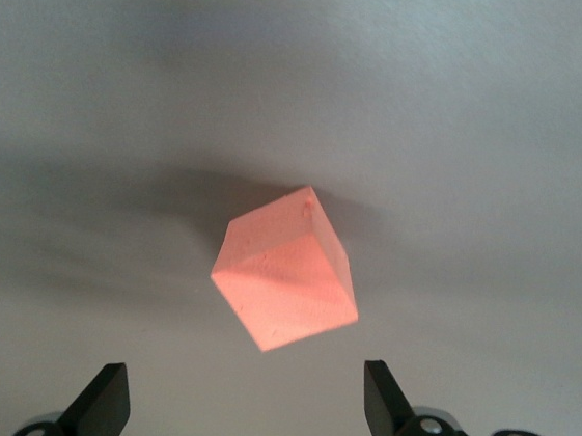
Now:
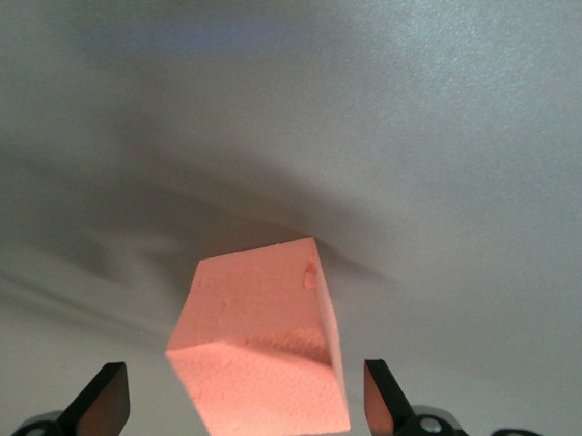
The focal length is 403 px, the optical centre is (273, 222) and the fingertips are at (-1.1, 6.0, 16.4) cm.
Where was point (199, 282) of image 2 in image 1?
[230, 233]
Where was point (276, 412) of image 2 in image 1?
[300, 314]
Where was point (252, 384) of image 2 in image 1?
[278, 293]
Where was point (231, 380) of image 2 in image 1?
[262, 291]
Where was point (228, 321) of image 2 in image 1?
[252, 248]
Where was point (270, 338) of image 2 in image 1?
[282, 250]
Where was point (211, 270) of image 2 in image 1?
[238, 224]
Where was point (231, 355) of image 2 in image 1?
[256, 268]
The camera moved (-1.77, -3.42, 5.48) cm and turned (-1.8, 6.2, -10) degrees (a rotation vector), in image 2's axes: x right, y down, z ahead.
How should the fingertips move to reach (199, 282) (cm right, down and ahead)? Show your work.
In image 1: (230, 233)
Lens distortion: small
Without the rotation = (230, 233) rotated by (1.8, -6.2, 10) degrees = (185, 209)
Disparity in y = 209 - 282 = -73 px
Pixels from centre = 209 - 222 = -13 px
Depth = (focal length * move down - pixels from centre * move ahead) / disparity = (403 * (-3.42) - (-13) * 5.48) / (-73) = (-1378.26 - (-71.24)) / (-73) = -1307.02 / (-73) = 17.9 cm
Right of the camera = (x - centre x) * depth / focal length = (199 - 273) * 17.9 / 403 = -3.3 cm
Down from the camera = (y - centre y) * depth / focal length = (282 - 222) * 17.9 / 403 = 2.7 cm
From the fingertips = (right, down, depth) - fingertips = (-3.3, 2.7, 17.9) - (-1.1, 6.0, 16.4) = (-2.2, -3.3, 1.5) cm
Would the fingertips close on that exact spot? no
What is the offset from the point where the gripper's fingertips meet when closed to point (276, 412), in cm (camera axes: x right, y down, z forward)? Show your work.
In image 1: (300, 314)
Lens distortion: small
Without the rotation = (300, 314) rotated by (1.8, -6.2, 10) degrees = (241, 300)
Disparity in y = 300 - 412 = -112 px
Pixels from centre = 300 - 222 = 78 px
Depth = (focal length * move down - pixels from centre * move ahead) / disparity = (403 * (-3.42) - 78 * 5.48) / (-112) = (-1378.26 - 427.44) / (-112) = -1805.7 / (-112) = 16.1 cm
Right of the camera = (x - centre x) * depth / focal length = (276 - 273) * 16.1 / 403 = 0.1 cm
Down from the camera = (y - centre y) * depth / focal length = (412 - 222) * 16.1 / 403 = 7.6 cm
From the fingertips = (right, down, depth) - fingertips = (0.1, 7.6, 16.1) - (-1.1, 6.0, 16.4) = (1.2, 1.6, -0.3) cm
Would the fingertips close on that exact spot? maybe
